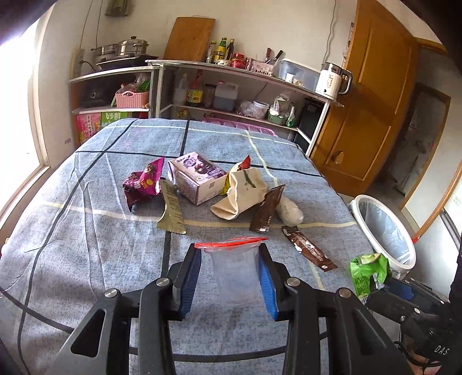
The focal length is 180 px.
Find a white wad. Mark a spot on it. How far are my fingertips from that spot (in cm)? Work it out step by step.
Where the fingertips would meet: pixel (228, 248), depth ≈ 13.1 cm
White wad: pixel (290, 212), depth ≈ 22.9 cm
Ahead = object depth - fingertip depth = 22.9 - 13.1 = 9.8 cm
Right of the fingertips ≈ 8.3 cm
Down from the fingertips ≈ -2.1 cm
Straight-line distance = sqrt(ahead^2 + right^2 + down^2) = sqrt(9.8^2 + 8.3^2 + (-2.1)^2) = 13.0 cm
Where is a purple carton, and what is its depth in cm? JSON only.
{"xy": [196, 177], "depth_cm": 22.3}
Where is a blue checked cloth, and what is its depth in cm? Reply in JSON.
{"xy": [86, 230], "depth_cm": 15.9}
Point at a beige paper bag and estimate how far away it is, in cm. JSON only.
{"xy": [242, 190], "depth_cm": 21.5}
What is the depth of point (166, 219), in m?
0.19
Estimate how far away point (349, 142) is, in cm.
112.2
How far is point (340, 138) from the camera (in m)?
1.12
